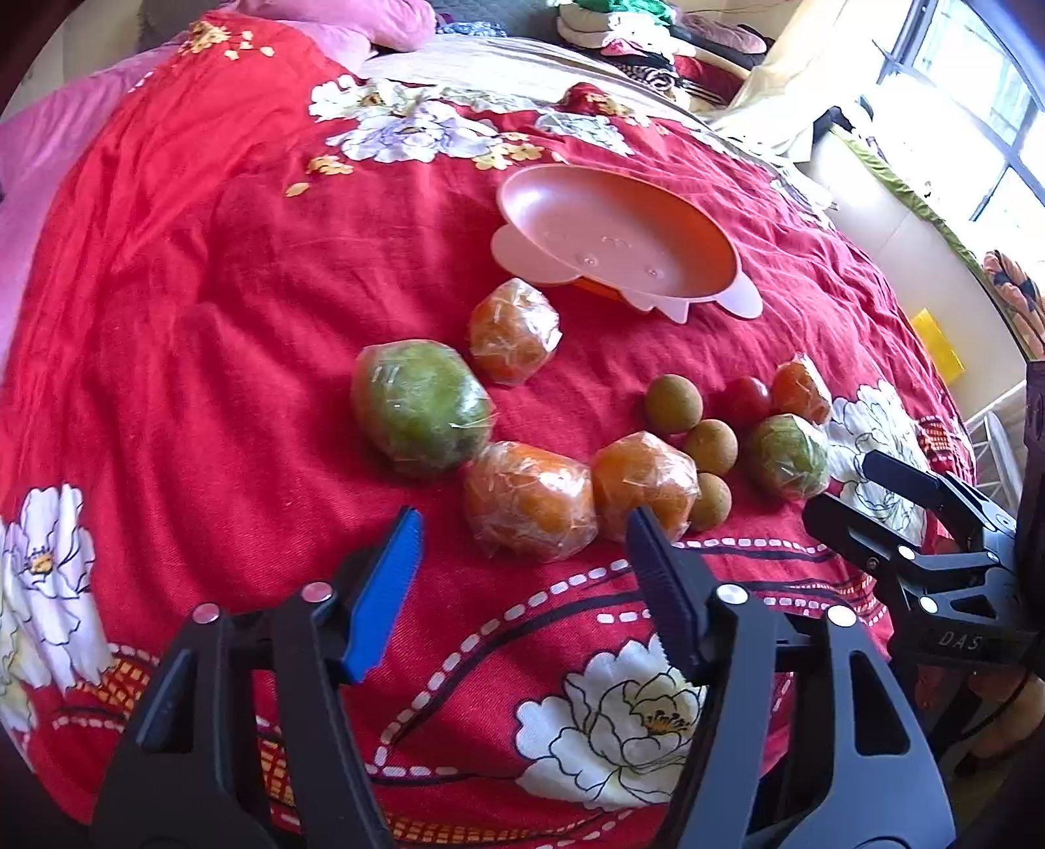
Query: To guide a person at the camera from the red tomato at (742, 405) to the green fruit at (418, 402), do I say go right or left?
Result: Left
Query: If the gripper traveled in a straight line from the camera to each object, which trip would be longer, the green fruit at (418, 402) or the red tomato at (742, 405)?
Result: The red tomato
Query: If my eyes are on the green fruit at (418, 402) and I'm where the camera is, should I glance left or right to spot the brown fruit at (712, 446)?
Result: Right
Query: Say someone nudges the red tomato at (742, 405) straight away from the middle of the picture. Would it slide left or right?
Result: Right
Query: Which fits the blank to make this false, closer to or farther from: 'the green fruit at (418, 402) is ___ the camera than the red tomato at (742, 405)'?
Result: Farther from
